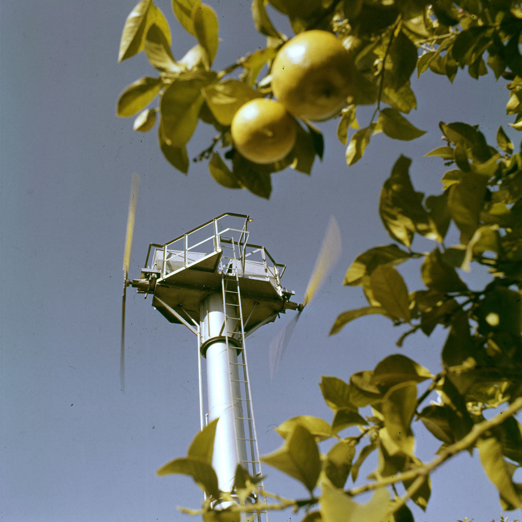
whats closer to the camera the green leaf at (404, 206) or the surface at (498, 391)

The green leaf at (404, 206).

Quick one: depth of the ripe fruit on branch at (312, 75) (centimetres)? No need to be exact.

71 cm.

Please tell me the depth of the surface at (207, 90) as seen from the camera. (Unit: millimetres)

742 mm.

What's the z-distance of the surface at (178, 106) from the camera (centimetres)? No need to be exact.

76 cm.

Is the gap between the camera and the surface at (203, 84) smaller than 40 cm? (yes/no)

No.

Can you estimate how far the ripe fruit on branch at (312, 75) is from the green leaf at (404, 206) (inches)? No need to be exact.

7 in.

